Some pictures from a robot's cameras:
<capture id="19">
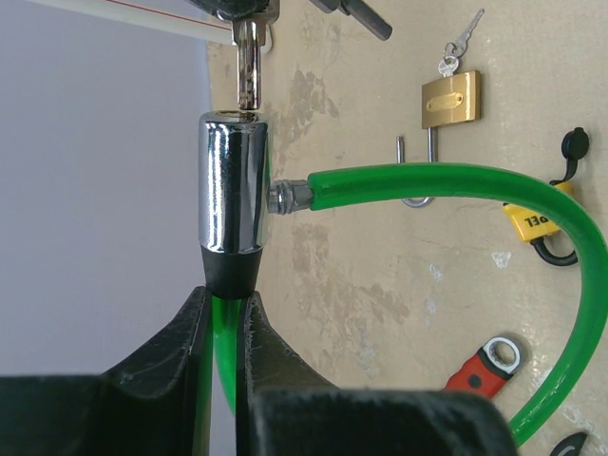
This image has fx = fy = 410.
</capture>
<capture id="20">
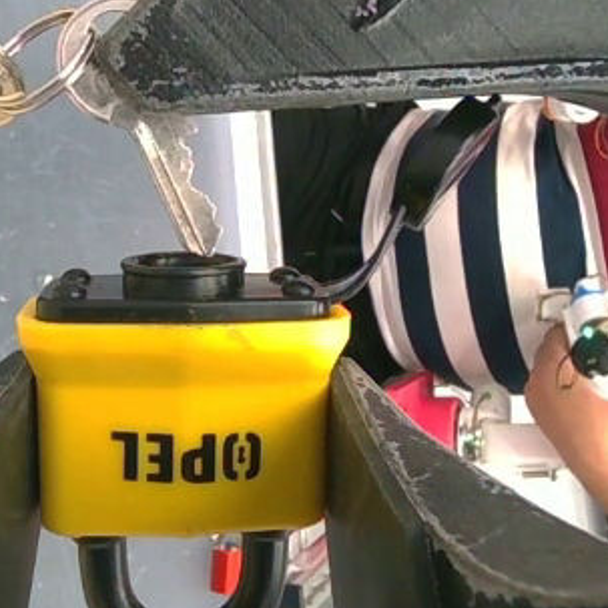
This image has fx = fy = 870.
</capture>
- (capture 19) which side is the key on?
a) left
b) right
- b
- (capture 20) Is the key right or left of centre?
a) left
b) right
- a
